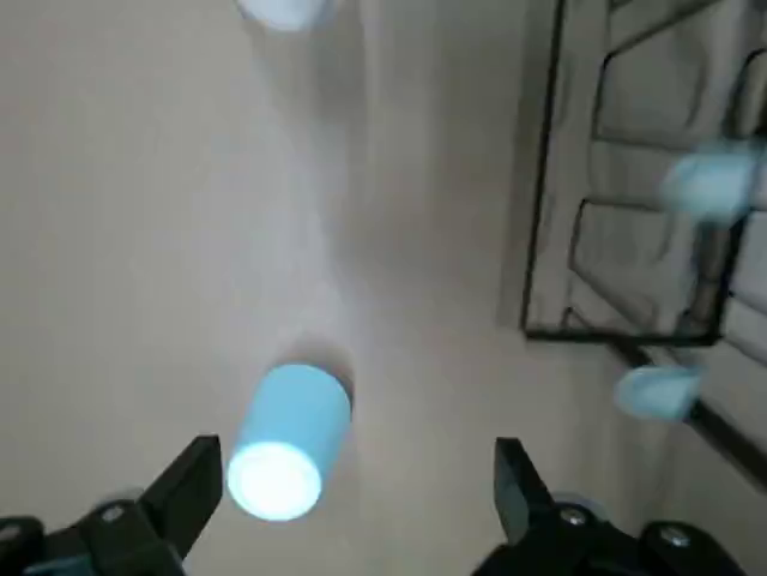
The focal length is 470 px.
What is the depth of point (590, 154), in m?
0.290
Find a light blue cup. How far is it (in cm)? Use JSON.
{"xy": [288, 441], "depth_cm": 27.3}
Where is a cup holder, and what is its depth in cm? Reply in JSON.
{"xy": [623, 216], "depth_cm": 30.0}
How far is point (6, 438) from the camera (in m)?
0.368
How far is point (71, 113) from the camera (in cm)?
29.4
